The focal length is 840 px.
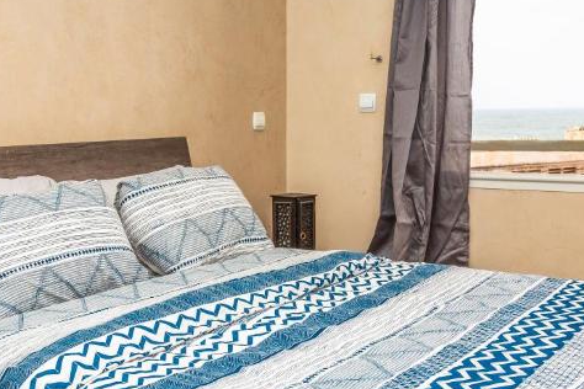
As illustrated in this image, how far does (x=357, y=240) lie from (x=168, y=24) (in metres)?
1.43

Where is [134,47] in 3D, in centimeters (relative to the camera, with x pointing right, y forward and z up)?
(-64, 340, 60)

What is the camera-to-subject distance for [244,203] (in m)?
3.15

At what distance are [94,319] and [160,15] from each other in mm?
1780

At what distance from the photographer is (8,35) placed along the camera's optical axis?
2834mm

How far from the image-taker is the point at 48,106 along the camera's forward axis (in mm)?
3007

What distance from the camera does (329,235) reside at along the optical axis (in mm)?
4319

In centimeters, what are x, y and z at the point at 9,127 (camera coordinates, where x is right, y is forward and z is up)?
(-98, 286, 24)

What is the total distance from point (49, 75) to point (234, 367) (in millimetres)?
1635

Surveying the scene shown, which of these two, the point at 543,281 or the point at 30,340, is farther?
the point at 543,281

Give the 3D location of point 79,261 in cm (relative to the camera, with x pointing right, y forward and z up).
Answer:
(-62, 240, -19)

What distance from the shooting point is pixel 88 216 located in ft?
8.25

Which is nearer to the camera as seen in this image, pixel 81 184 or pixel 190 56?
pixel 81 184

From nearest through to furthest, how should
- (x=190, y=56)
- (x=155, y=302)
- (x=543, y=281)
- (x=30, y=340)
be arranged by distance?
(x=30, y=340)
(x=155, y=302)
(x=543, y=281)
(x=190, y=56)

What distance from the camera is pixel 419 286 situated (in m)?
2.63

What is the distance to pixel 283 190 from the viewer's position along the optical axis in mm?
4410

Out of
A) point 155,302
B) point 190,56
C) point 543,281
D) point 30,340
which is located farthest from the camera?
point 190,56

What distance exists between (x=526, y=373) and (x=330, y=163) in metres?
2.53

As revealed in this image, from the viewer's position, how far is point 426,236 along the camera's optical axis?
391 centimetres

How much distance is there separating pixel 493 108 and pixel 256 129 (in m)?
1.09

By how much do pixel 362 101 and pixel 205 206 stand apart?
1.41m

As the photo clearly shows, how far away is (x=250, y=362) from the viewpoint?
6.05 feet

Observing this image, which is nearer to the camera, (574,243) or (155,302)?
(155,302)
